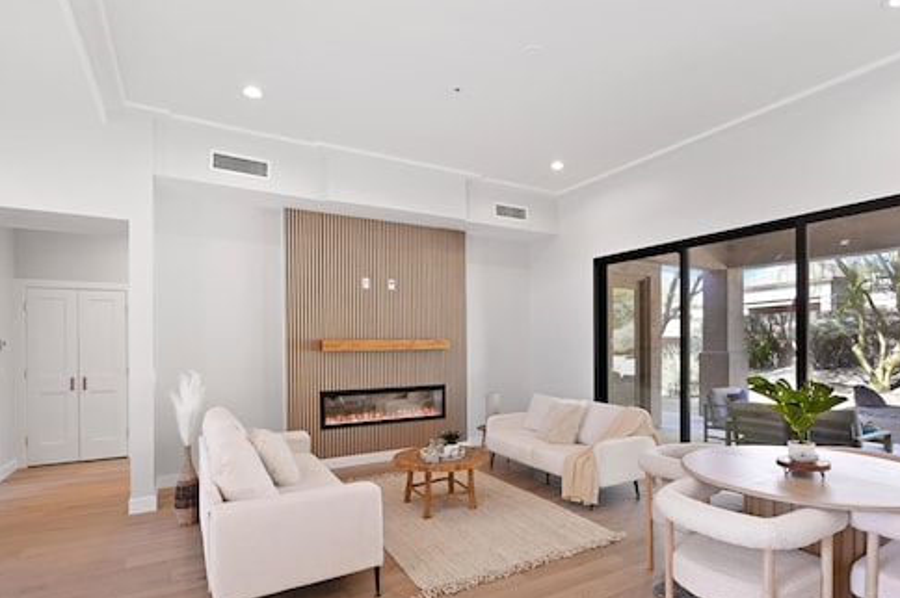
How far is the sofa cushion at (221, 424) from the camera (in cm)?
356.2
